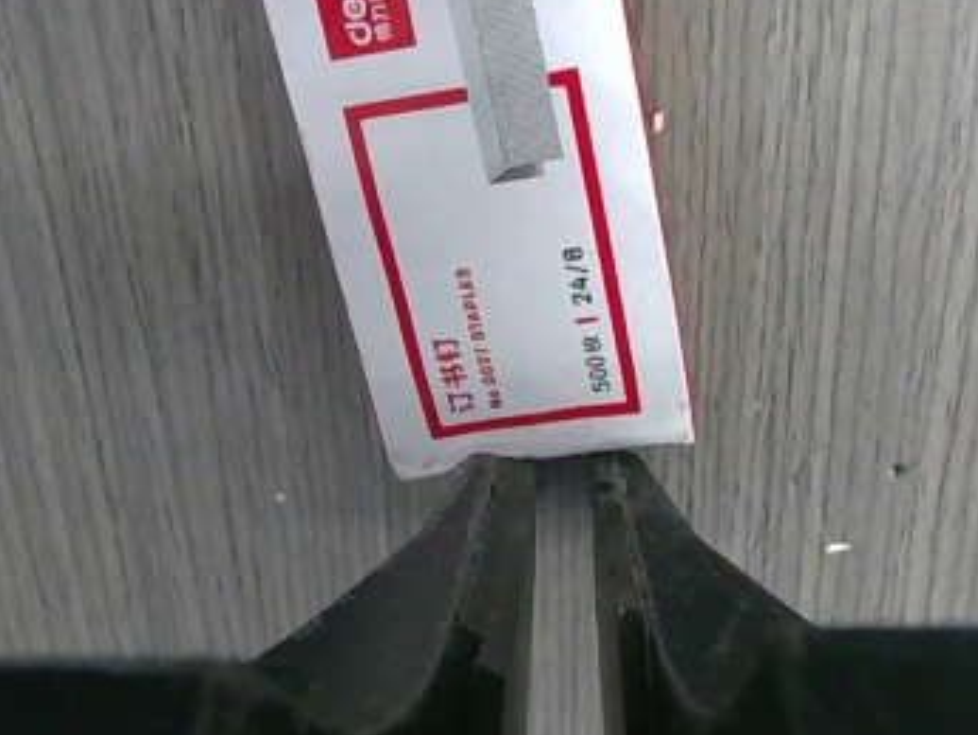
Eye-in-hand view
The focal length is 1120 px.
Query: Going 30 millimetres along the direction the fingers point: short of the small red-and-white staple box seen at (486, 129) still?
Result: No
